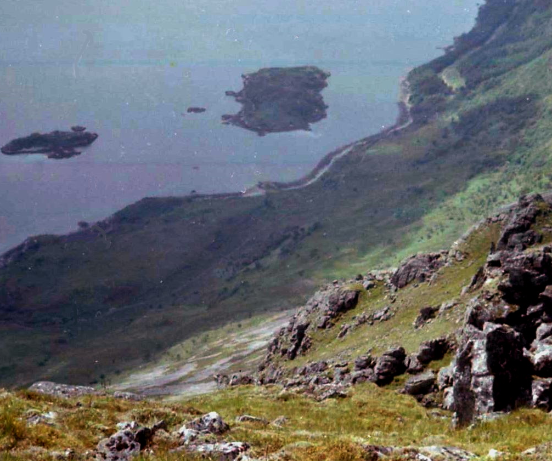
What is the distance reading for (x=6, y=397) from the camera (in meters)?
18.6

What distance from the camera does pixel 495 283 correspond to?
41649 mm

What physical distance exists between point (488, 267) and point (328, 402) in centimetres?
2243

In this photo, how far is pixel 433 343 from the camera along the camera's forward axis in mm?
42646

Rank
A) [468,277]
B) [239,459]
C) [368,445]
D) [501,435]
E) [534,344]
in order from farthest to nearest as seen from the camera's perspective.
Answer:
[468,277]
[534,344]
[501,435]
[368,445]
[239,459]

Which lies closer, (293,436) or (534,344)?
(293,436)

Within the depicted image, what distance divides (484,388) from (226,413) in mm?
11759

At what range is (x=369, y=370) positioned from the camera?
45613 mm

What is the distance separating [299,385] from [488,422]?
1183 inches

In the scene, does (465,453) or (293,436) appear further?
(293,436)

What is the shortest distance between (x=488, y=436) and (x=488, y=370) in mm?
8286

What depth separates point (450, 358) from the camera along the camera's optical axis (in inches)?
1628

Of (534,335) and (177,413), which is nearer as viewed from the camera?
(177,413)

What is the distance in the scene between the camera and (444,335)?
43474mm

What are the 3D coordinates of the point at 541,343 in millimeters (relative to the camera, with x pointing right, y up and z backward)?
(12009, -5132, -29538)

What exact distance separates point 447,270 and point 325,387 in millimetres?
33667

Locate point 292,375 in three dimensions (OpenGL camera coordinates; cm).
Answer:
(163, -1410, -6379)

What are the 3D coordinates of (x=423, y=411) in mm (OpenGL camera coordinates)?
(7592, -9293, -33656)

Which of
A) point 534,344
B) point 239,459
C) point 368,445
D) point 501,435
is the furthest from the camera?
point 534,344

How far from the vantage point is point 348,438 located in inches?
641

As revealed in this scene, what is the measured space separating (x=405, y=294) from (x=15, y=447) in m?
66.0

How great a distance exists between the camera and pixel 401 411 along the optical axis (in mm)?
33395

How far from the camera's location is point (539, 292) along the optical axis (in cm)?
3639
